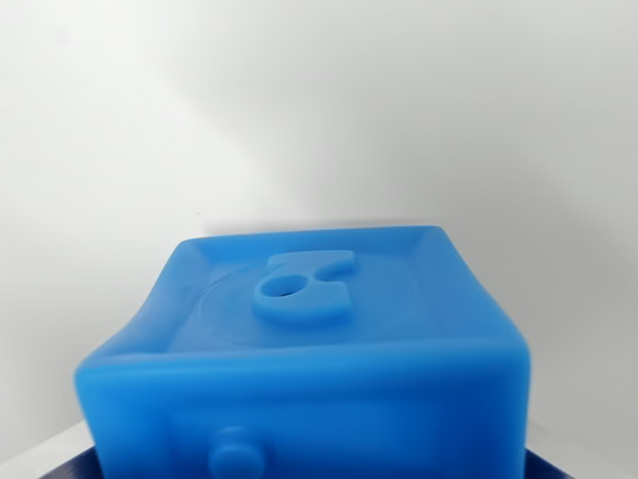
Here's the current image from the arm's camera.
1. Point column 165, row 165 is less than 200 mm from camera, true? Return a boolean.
true
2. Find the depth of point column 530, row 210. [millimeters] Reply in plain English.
Seen from the camera, point column 530, row 210 lies at a depth of 121 mm.
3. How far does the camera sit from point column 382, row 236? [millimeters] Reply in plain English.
From the lens, point column 382, row 236 is about 112 mm away.
